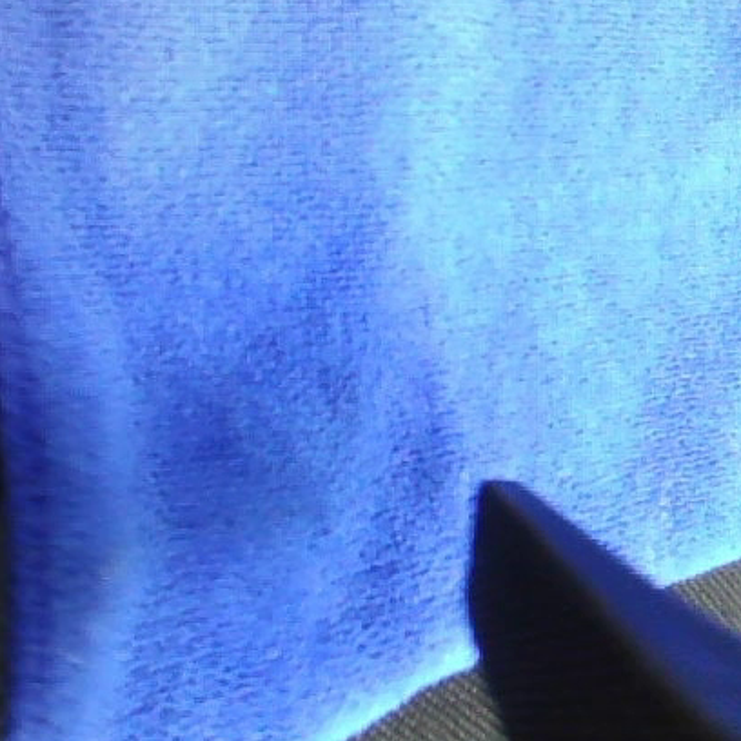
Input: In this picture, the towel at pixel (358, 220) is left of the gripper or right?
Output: right
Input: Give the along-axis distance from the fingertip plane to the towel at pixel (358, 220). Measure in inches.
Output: around 0.7 inches
